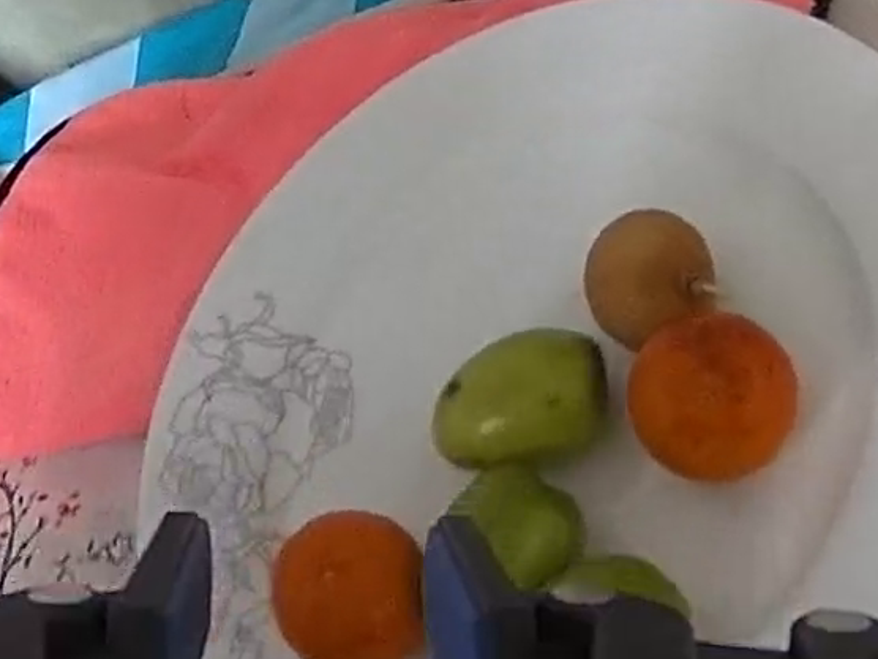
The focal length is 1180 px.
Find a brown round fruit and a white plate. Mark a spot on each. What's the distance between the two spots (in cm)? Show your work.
Brown round fruit: pixel (648, 275), depth: about 22.2 cm
White plate: pixel (845, 154), depth: about 22.5 cm
Gap in the image plane: about 5.2 cm
Depth gap = 22.5 - 22.2 = 0.3 cm
Distance = sqrt(gap in the image plane^2 + depth gap^2) = sqrt(5.2^2 + 0.3^2) = 5.2 cm
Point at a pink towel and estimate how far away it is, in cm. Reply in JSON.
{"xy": [135, 217], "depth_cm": 34.8}
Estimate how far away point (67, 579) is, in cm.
32.2
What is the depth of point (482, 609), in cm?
10.1
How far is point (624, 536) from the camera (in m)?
0.222
